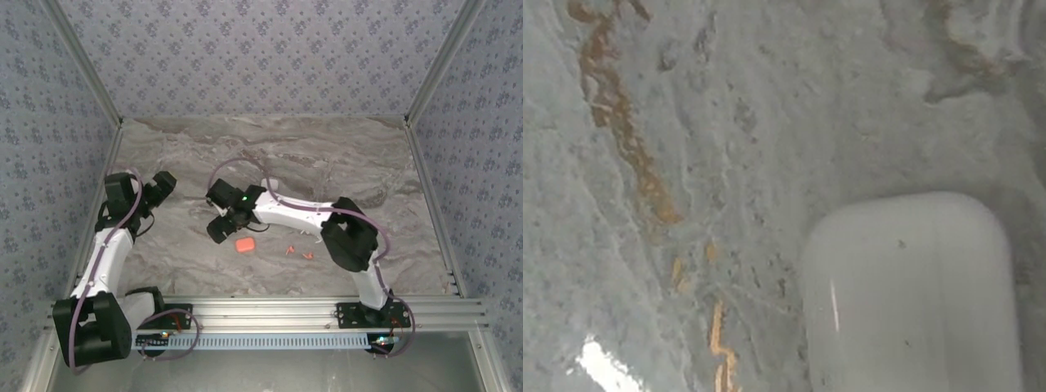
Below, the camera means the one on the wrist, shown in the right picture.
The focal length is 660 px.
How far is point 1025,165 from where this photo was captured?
0.144 metres

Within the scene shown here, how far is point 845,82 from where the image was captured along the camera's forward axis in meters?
0.155

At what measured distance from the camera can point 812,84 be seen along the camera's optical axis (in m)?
0.157

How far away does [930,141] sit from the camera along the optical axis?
0.150 metres

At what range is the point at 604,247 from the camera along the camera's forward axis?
0.165 m

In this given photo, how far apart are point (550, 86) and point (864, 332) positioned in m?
0.099

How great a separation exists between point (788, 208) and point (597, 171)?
4.8cm

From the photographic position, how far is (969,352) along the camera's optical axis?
12.5cm

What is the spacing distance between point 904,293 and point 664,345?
0.064m

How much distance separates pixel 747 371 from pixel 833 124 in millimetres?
62

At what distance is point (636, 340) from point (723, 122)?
0.187 feet

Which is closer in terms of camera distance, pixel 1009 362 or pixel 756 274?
pixel 1009 362

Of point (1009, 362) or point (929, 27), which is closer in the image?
point (1009, 362)

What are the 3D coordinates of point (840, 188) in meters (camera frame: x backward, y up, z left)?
(-0.153, 0.002, -0.013)

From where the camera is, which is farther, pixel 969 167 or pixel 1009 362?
pixel 969 167

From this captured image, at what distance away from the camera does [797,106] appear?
15.7 centimetres

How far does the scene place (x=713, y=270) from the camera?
0.159 m

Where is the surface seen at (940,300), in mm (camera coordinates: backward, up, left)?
(-126, -21, -31)

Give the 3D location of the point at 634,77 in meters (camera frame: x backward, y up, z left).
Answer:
(-0.167, 0.028, 0.035)

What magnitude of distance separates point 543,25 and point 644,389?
0.303 ft

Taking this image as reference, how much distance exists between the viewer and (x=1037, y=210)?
0.469 feet
